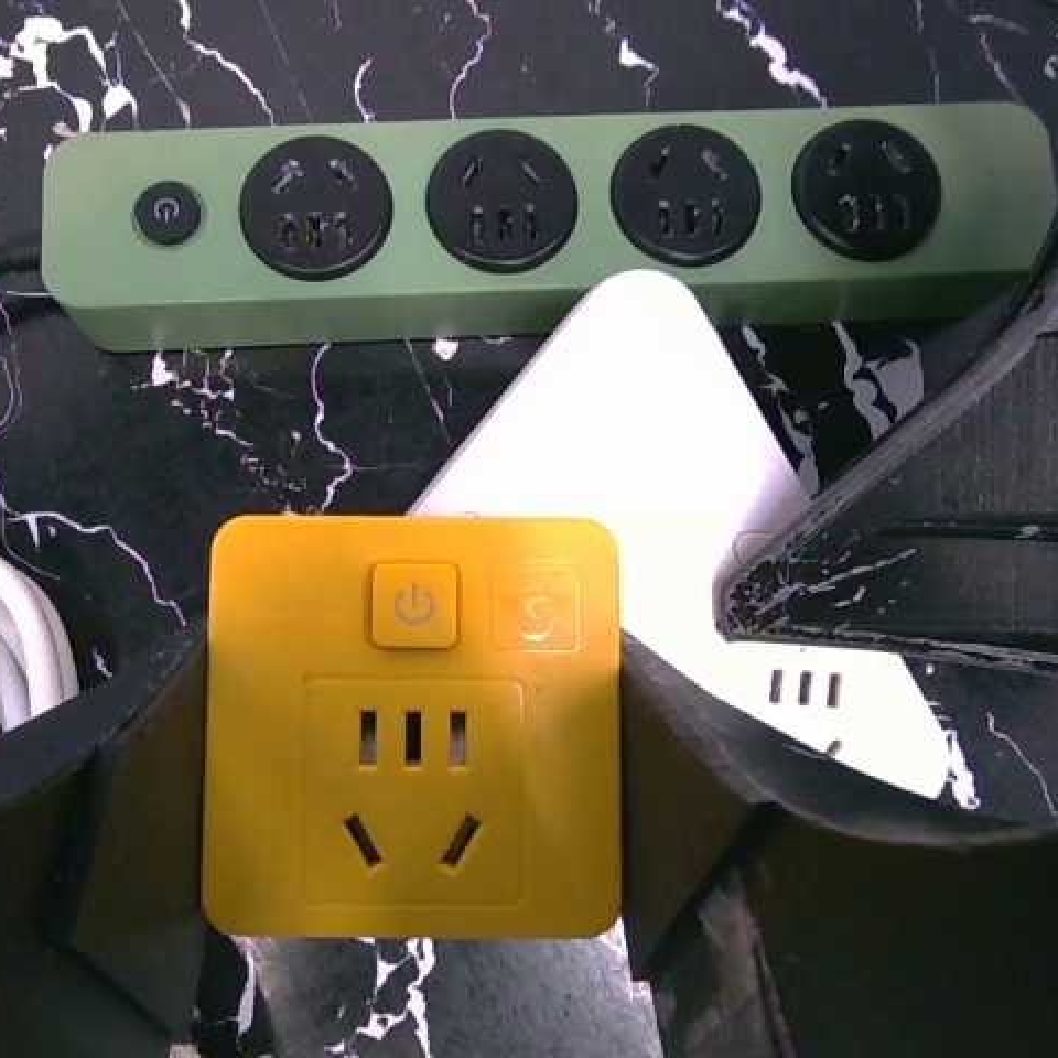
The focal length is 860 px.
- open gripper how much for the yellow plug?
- Approximately 0.058 meters
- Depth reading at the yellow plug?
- Approximately 0.120 meters
